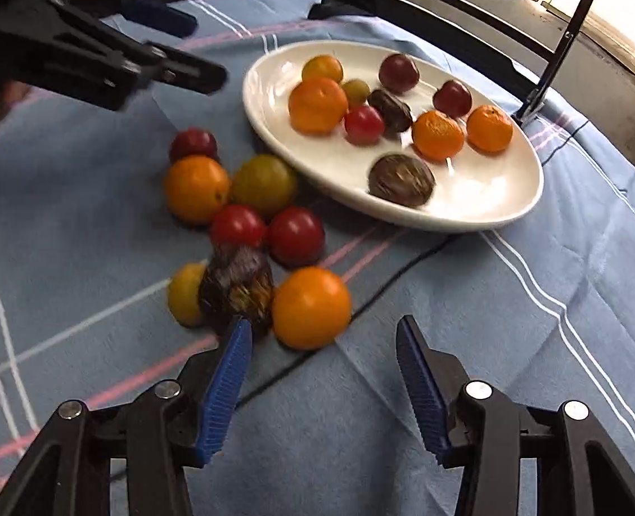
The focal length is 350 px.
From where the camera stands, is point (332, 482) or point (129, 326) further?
point (129, 326)

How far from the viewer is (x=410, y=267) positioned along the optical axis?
192mm

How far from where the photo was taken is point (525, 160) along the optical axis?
0.26 m

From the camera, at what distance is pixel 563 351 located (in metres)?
0.19

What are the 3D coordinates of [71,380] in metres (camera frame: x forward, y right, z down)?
(0.126, -0.116, 0.060)

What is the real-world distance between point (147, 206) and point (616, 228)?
0.46 metres

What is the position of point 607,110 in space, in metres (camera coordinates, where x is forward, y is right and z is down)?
(0.685, 0.861, -0.420)

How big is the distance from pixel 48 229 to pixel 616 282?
1.489ft

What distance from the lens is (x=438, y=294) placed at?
7.58 inches

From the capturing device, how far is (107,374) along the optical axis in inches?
5.26

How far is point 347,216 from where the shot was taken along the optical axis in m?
0.21

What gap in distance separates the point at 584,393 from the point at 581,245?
14.8cm

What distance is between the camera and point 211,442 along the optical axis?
0.07m

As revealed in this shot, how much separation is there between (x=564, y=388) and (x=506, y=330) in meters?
0.06

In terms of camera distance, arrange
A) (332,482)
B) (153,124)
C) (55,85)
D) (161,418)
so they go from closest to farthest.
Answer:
(161,418)
(55,85)
(332,482)
(153,124)

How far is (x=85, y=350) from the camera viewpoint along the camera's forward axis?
13.6 centimetres

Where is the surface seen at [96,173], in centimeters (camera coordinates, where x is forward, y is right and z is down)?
(19.7, -15.2, -5.5)

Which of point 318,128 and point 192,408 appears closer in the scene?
point 192,408

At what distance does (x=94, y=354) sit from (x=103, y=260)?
0.05m

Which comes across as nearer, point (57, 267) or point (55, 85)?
point (55, 85)

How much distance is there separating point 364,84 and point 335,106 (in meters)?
0.06

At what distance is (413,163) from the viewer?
0.21 metres

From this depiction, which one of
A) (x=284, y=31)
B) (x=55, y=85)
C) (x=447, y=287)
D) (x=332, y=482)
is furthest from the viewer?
(x=284, y=31)
